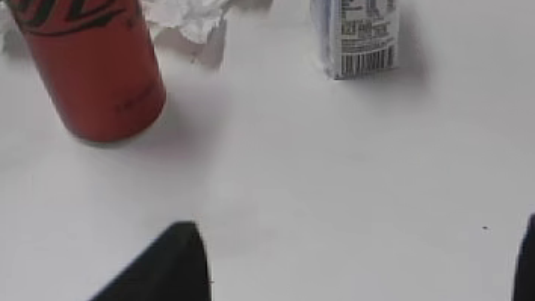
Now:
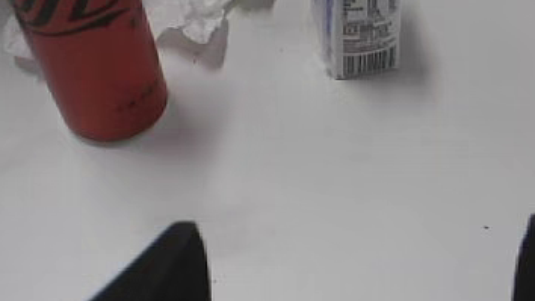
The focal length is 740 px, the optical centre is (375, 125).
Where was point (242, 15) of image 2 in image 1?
[240, 15]
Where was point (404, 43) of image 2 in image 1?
[402, 42]
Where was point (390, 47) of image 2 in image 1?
[389, 47]
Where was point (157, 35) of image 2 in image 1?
[155, 35]
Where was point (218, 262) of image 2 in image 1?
[218, 261]
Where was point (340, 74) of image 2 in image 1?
[339, 74]
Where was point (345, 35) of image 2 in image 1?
[343, 35]
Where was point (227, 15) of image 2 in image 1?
[225, 15]
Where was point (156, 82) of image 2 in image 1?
[153, 82]
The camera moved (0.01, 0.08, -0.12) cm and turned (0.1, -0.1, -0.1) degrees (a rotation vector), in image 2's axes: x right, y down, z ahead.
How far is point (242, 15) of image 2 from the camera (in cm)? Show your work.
In image 1: (240, 15)
Lens distortion: small
Corrected for the turn = (240, 15) rotated by (-0.1, 0.1, 0.1) degrees = (242, 16)
Disparity in y = 16 - 15 = 1 px, too small to triangulate
Depth ≈ 45.8 cm
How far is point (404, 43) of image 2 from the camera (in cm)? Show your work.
In image 1: (402, 42)
Lens distortion: small
Corrected for the turn = (402, 42) rotated by (-0.1, 0.1, 0.1) degrees = (403, 43)
Disparity in x = 403 - 404 = -1 px, too small to triangulate
Depth ≈ 44.6 cm
